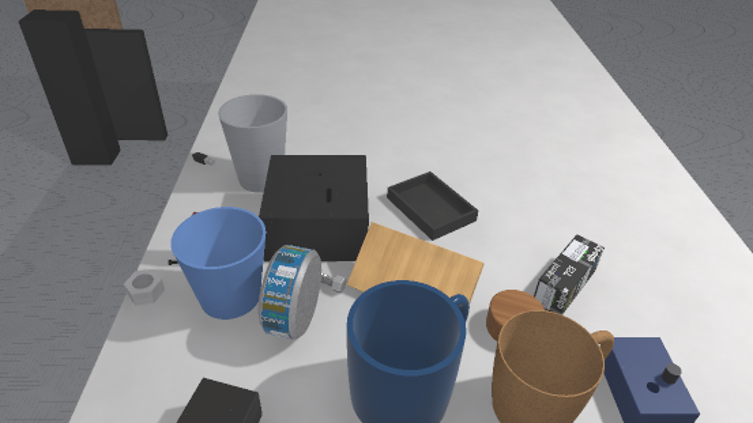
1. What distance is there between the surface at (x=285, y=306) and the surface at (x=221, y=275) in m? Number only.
0.066
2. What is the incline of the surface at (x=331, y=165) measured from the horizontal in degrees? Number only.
0
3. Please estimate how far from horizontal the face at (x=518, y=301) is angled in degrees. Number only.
0
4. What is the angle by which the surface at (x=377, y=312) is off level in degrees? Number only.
89
